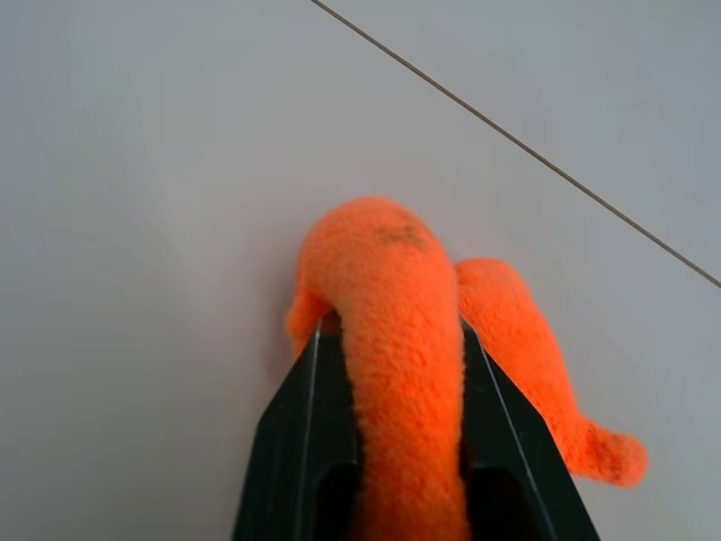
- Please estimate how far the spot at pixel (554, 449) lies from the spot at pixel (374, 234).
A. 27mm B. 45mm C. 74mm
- B. 45mm
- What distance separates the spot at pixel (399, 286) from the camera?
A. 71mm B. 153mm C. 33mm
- A. 71mm
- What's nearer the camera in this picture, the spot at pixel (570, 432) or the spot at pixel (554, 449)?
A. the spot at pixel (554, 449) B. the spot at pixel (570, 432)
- A. the spot at pixel (554, 449)
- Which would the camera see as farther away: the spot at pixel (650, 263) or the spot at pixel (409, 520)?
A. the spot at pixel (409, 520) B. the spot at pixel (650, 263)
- B. the spot at pixel (650, 263)
